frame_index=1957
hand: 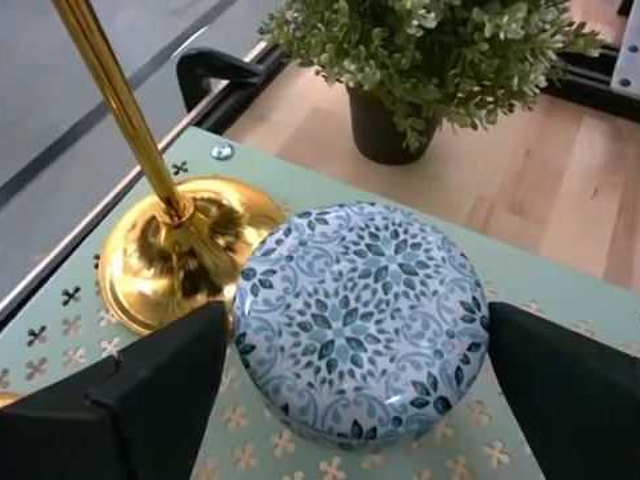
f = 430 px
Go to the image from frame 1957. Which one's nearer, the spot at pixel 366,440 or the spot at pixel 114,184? the spot at pixel 366,440
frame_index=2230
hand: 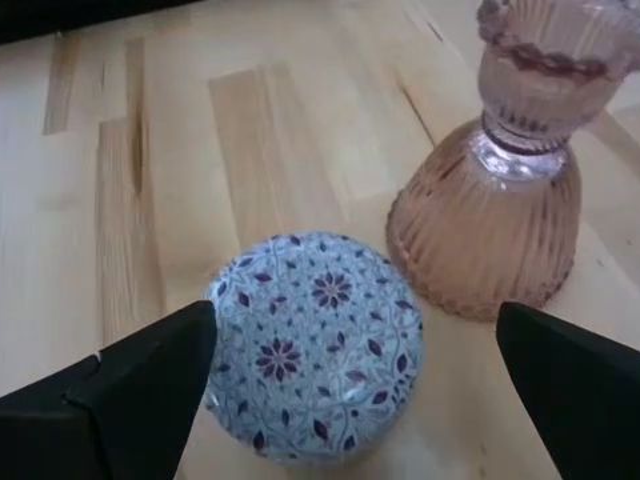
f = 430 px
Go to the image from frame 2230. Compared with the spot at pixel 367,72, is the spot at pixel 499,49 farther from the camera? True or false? false
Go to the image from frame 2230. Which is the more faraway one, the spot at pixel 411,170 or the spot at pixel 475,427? the spot at pixel 411,170
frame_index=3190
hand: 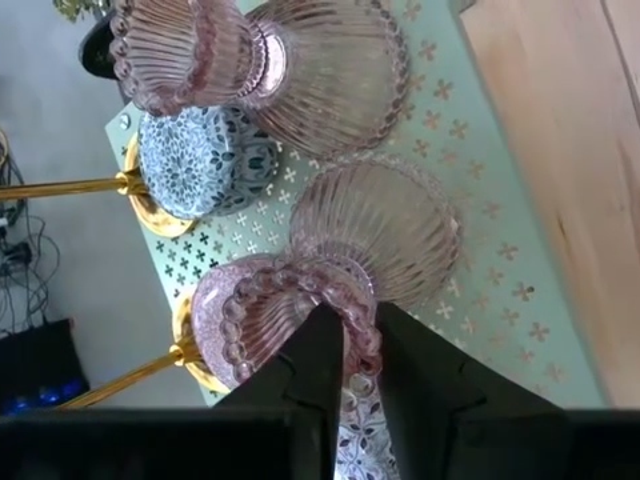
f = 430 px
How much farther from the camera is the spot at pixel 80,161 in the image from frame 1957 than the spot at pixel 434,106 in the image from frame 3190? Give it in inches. 51.9 in
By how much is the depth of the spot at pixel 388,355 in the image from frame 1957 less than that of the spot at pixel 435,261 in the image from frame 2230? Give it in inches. 2.3 in
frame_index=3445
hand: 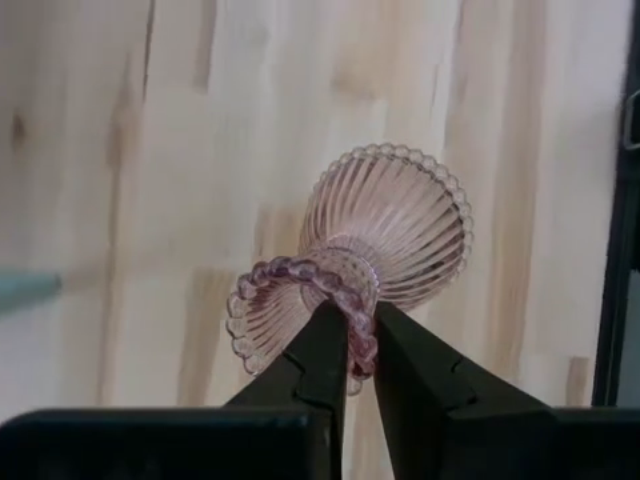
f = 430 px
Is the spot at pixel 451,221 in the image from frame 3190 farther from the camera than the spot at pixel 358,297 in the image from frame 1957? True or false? true
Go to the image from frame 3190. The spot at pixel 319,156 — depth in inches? ~7.1 in
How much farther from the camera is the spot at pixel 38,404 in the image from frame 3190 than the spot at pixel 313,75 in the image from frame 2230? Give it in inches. 79.3 in
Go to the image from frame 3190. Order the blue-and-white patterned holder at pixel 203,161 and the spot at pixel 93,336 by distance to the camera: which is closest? the blue-and-white patterned holder at pixel 203,161
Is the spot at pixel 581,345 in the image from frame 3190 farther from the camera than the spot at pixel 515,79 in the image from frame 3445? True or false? false
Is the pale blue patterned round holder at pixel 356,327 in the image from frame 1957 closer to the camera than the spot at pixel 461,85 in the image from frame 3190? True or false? true
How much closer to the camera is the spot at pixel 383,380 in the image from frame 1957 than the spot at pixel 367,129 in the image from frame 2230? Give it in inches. 4.7 in
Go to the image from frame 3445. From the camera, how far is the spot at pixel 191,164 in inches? ~12.3 in
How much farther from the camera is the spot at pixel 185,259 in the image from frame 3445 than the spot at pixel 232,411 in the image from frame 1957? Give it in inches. 7.1 in
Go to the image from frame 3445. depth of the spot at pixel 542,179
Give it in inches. ~13.4 in
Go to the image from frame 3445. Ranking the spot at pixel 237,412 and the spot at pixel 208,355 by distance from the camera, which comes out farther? the spot at pixel 208,355
